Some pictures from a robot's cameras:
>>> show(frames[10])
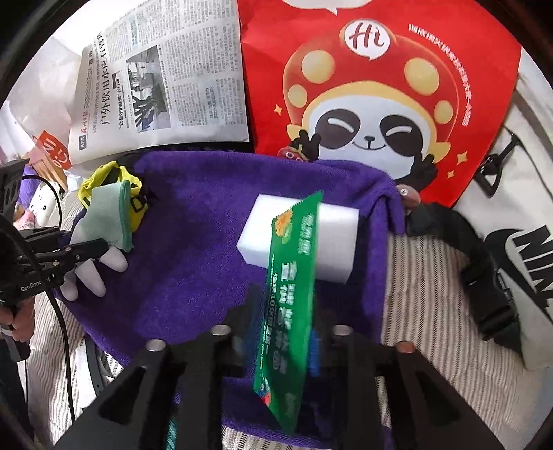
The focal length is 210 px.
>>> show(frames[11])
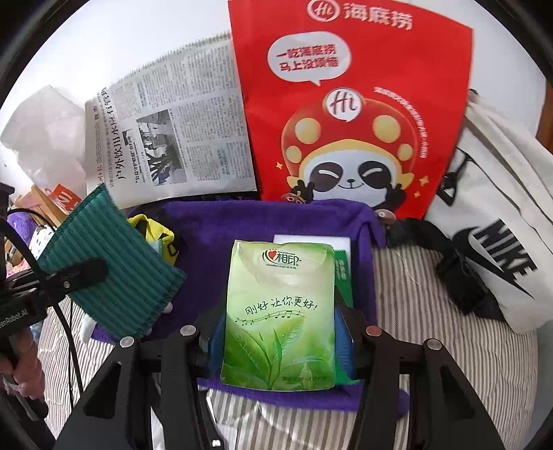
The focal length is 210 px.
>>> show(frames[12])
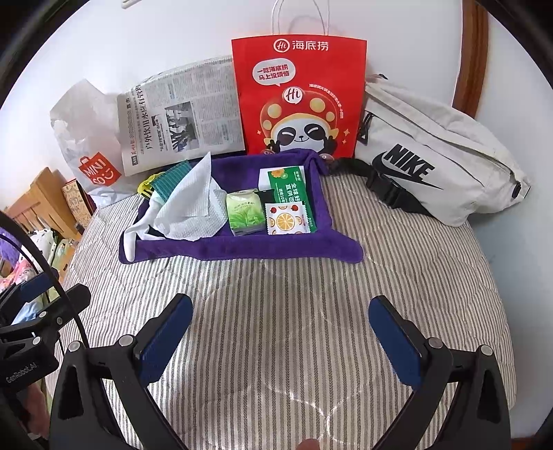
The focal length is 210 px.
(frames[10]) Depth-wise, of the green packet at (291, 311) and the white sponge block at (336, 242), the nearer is the green packet.
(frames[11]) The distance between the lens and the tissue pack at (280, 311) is 9.2 cm.
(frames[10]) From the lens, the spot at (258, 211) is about 15.7 cm away.
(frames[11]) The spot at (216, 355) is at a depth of 7.5 cm.
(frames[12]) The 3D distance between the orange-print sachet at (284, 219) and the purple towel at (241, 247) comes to 7.8 cm.
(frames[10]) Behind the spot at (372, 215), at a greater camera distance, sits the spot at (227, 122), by 2.8 cm.
